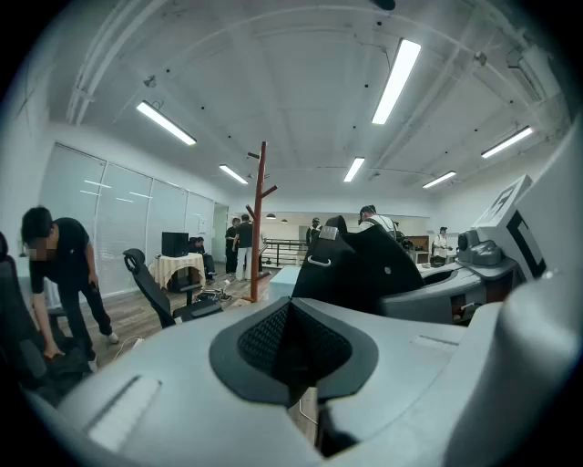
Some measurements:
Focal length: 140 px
depth to the spot at pixel 224,218:
4.93 metres.
the spot at pixel 190,201 depth (from camera):
3.23 metres.
the spot at pixel 200,199 farther than the spot at pixel 204,126 by:
1.27 metres.
true distance the spot at pixel 336,231 to the spot at pixel 200,199:
4.53 metres.
distance from camera to the spot at pixel 336,231:
0.15 metres.
depth of the spot at pixel 164,214:
2.43 metres.
the spot at pixel 324,151 depth value:
3.44 metres.
real distance the spot at pixel 224,218 to the spot at pixel 204,126:
3.25 metres.
